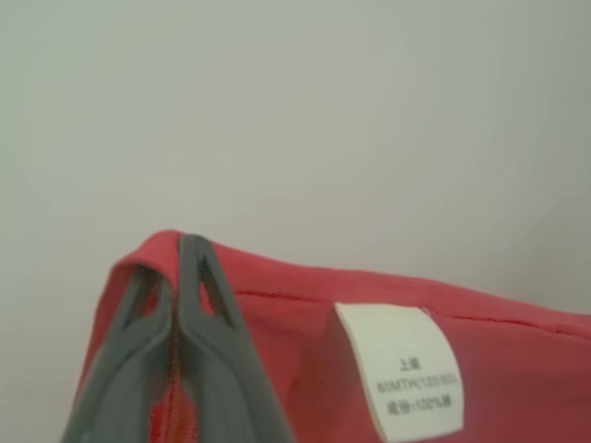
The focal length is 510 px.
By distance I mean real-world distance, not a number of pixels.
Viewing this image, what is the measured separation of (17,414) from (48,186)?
0.131 m

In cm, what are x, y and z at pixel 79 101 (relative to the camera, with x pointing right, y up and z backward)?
(-10.5, 6.0, -23.6)

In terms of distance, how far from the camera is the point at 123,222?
25.8 cm

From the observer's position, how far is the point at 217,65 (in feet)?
0.964

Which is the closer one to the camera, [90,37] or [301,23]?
[90,37]

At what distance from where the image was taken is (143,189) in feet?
0.873

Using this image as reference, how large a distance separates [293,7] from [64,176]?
0.177 meters

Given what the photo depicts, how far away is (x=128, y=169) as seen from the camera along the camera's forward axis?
0.860ft

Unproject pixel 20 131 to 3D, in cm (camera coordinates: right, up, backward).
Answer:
(-12.7, 4.3, -21.7)

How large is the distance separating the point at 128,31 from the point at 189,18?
0.037 m

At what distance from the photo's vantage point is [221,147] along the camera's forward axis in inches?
12.06

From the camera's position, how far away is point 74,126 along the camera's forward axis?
234 millimetres

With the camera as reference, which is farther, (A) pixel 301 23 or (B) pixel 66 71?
(A) pixel 301 23

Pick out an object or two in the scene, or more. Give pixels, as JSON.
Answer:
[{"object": "white care label", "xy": [401, 373]}]

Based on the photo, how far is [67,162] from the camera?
232mm

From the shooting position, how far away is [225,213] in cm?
31.2

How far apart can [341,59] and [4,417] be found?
303mm
